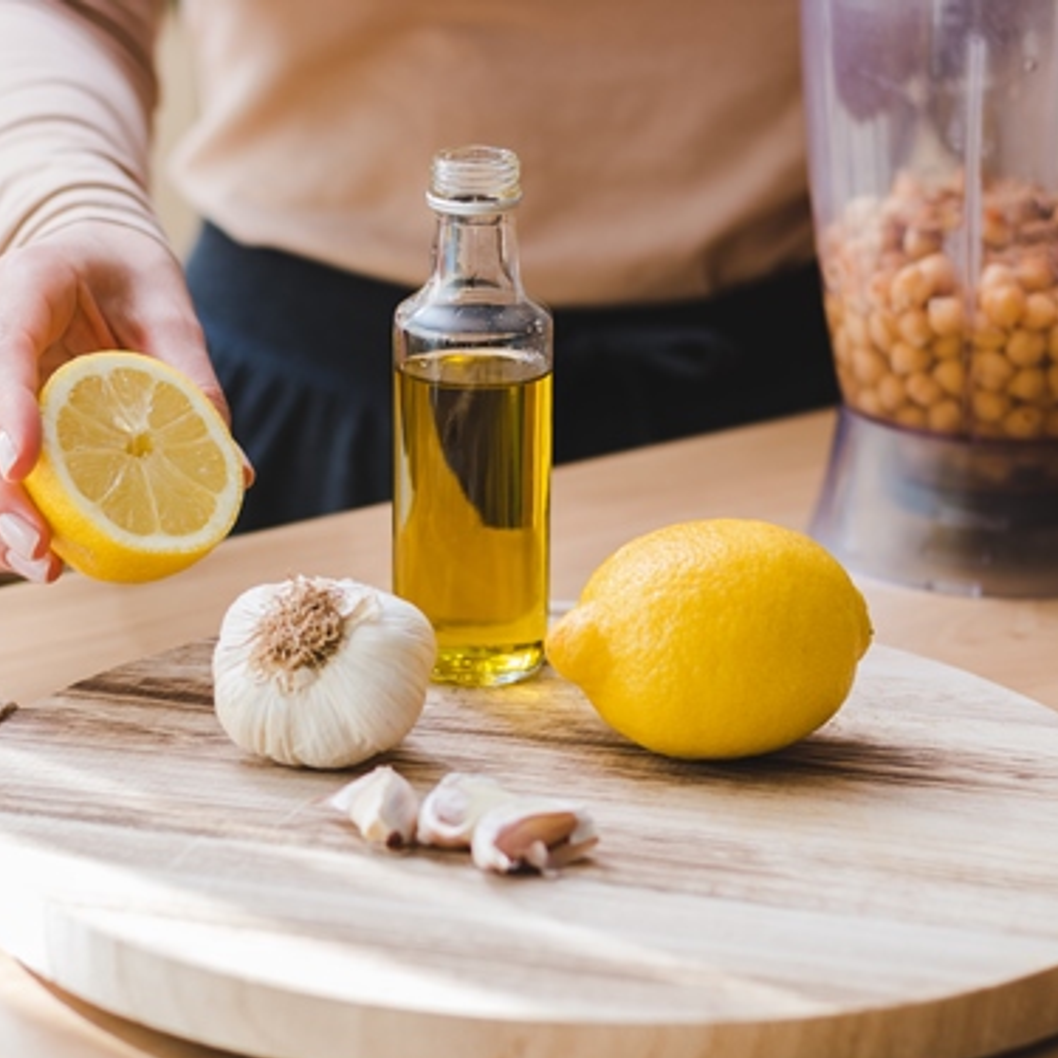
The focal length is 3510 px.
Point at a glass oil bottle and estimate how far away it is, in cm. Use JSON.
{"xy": [472, 430], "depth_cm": 99.8}
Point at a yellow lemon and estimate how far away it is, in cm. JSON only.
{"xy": [715, 639], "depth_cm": 93.6}
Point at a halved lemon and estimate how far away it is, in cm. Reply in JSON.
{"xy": [134, 469], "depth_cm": 101.0}
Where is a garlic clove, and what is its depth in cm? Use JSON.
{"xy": [531, 836], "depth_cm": 88.6}
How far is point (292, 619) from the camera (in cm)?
94.4
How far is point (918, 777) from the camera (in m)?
0.944
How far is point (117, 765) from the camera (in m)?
0.948
